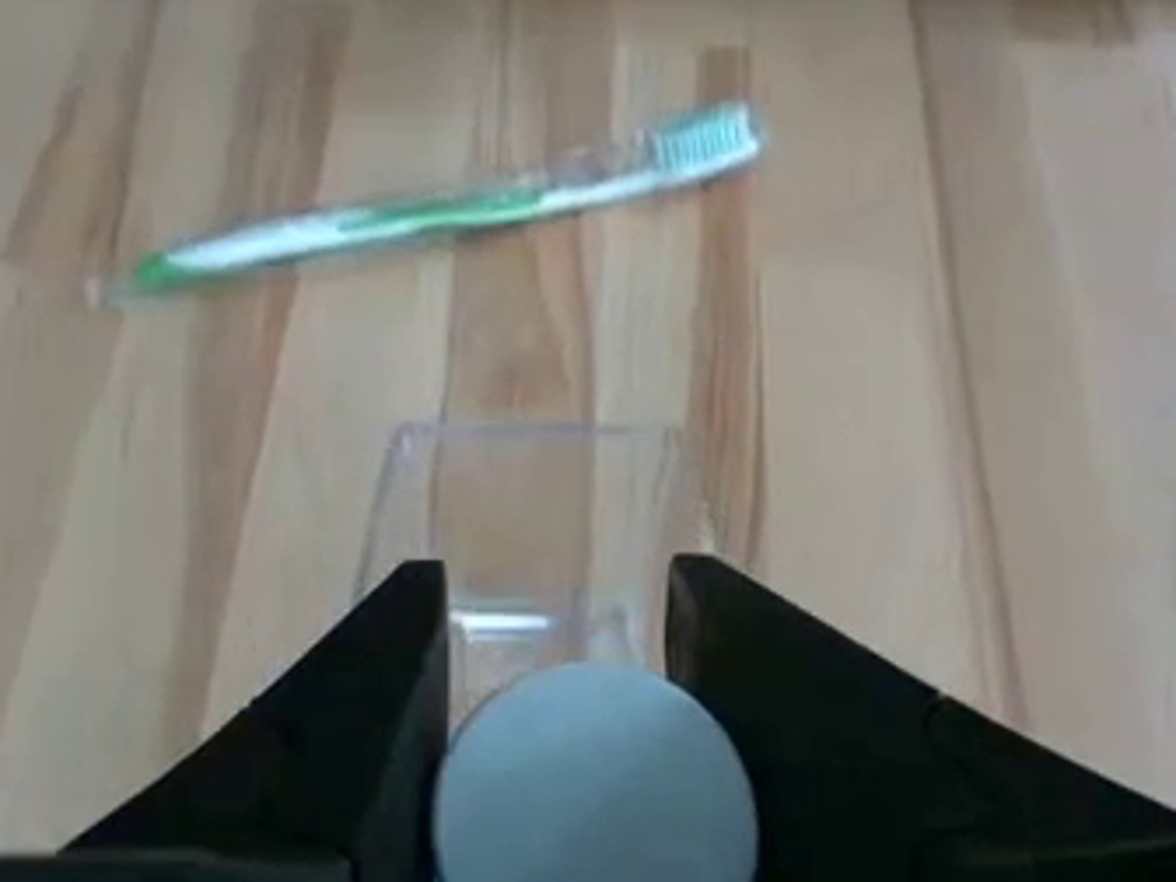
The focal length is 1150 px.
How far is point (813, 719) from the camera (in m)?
0.077
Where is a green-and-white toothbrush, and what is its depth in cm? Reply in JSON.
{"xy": [698, 141], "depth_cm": 34.0}
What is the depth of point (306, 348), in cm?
31.4
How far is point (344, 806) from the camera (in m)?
0.063
